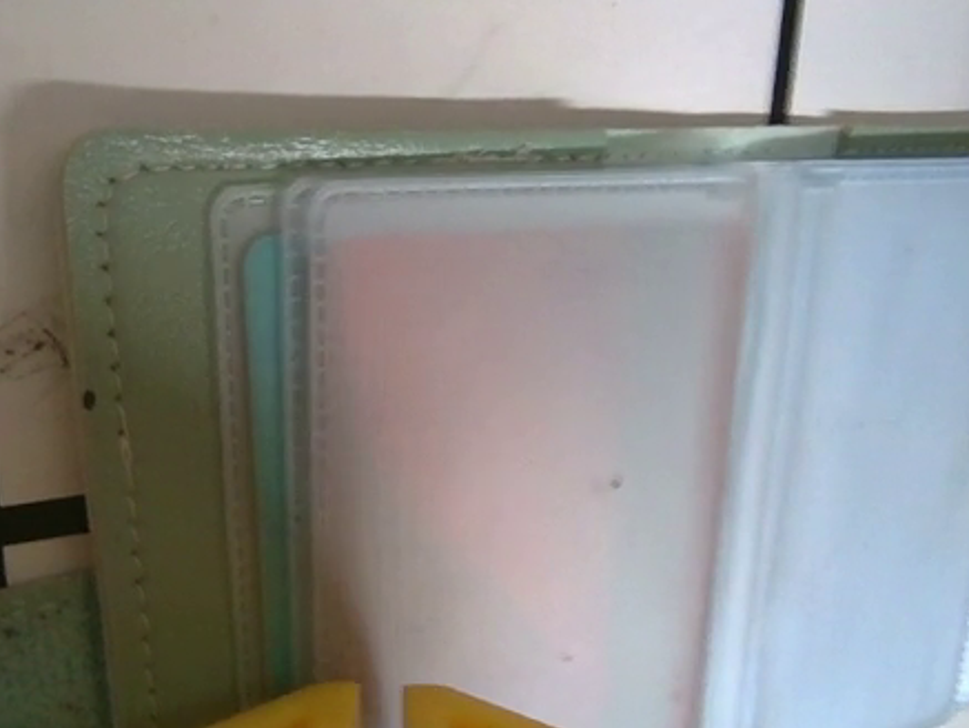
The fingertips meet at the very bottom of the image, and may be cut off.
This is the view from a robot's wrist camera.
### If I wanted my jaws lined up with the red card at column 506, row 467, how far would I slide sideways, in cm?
Right 1.4 cm.

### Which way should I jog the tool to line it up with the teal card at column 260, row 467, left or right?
Left.

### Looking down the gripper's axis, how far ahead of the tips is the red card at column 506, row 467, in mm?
Approximately 18 mm.

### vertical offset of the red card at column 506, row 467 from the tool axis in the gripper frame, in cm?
Up 2.2 cm.

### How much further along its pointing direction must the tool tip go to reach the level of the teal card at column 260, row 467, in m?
Approximately 0.007 m.

